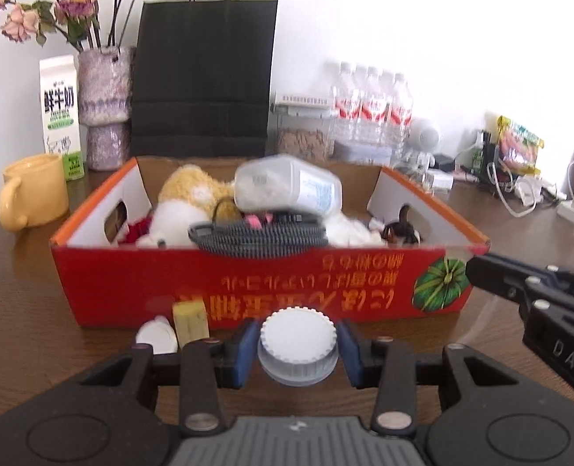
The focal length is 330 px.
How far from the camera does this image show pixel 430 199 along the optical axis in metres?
0.321

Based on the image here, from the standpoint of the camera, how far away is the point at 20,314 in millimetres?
206

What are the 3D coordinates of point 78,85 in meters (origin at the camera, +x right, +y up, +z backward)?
(-0.398, 0.283, -0.488)

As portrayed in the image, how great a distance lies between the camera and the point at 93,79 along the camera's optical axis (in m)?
0.474

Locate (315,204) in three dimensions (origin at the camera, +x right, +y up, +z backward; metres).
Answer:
(0.024, 0.024, -0.275)

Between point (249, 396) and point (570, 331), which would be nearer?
point (570, 331)

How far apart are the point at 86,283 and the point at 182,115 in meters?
0.439

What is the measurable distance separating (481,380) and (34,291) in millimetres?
333

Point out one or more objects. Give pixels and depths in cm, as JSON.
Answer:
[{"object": "red cardboard box", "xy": [257, 285], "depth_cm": 20.9}, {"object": "black paper bag", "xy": [204, 78], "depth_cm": 52.5}, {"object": "yellow block", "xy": [189, 318], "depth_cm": 19.7}, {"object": "yellow mug", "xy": [32, 191], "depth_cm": 32.4}, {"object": "milk carton", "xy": [61, 118], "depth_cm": 46.0}, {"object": "white ribbed cap", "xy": [297, 339], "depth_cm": 12.8}]

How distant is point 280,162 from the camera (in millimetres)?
256

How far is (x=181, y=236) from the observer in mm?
243

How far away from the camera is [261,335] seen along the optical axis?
130mm

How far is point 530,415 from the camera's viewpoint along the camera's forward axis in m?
0.047

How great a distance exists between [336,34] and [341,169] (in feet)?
1.296

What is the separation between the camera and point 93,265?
18.2 centimetres

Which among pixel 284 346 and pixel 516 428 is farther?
pixel 284 346

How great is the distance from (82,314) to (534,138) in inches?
42.78

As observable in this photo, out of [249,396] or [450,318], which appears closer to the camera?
[249,396]
